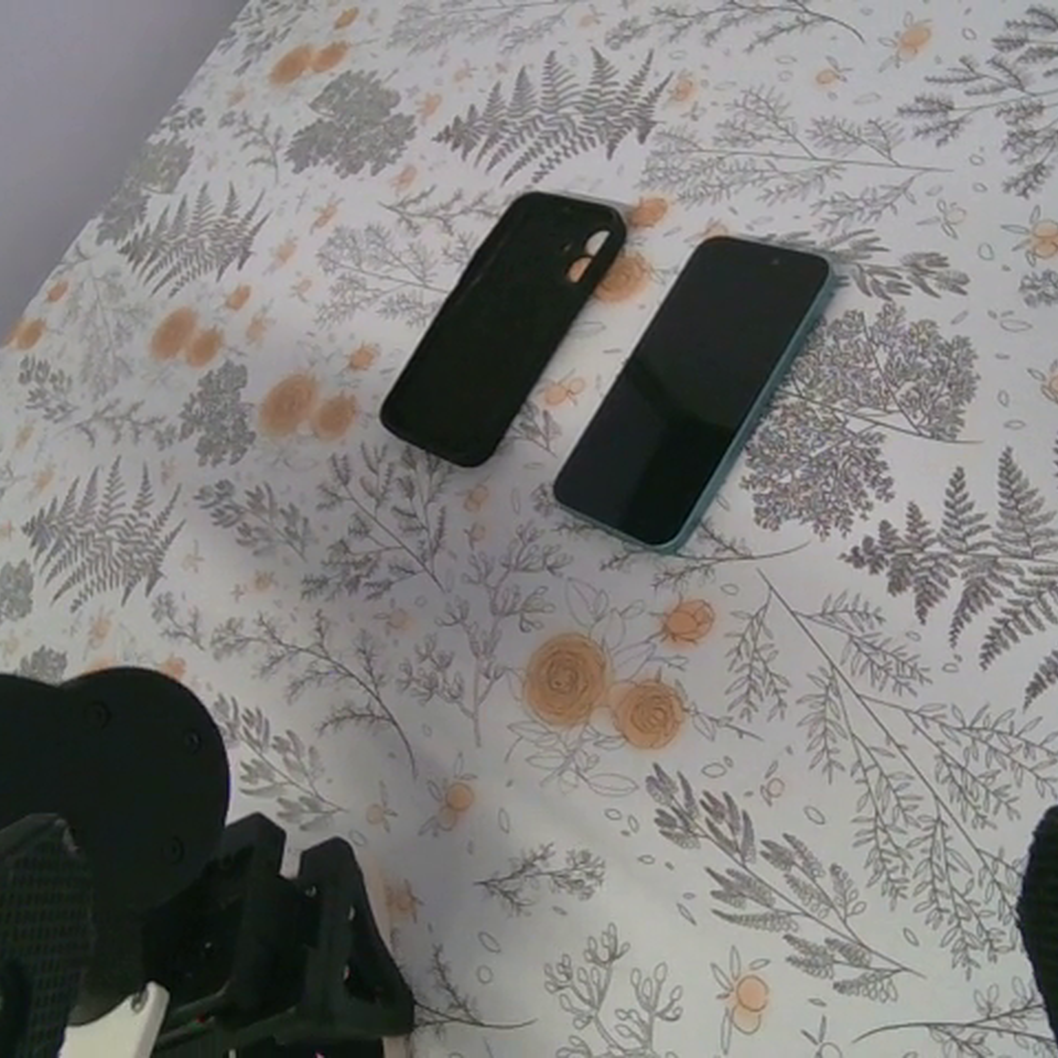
Q: For my depth test, please say which of the black case at (510, 307) and the teal phone at (724, 336) is the farther object.
A: Looks like the black case.
Q: Before I go further, how long is the black case at (510, 307)?
A: 155 mm or so.
Q: Between the black case at (510, 307) and the teal phone at (724, 336), how far is it?
A: I get 125 mm.
